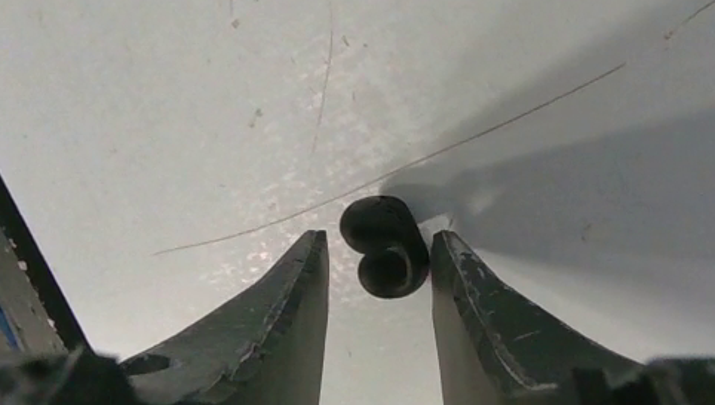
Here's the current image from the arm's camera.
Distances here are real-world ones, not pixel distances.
The distance from the spot at (404, 333) to the spot at (162, 229) is 0.10 meters.
The spot at (402, 101) lies at a distance from the spot at (206, 325) of about 0.08 meters.
The spot at (404, 333) lies at roughly 0.18 meters from the camera.
From the look of it, the spot at (603, 64) is 0.12 meters from the camera.
The spot at (603, 64) lies at a distance from the spot at (519, 184) of about 0.03 meters.
Looking at the spot at (481, 249) and the spot at (162, 229), the one further back is the spot at (162, 229).
For the spot at (206, 325) versus the spot at (519, 184), the deeper object is the spot at (519, 184).
The depth at the spot at (402, 101) is 0.15 meters.
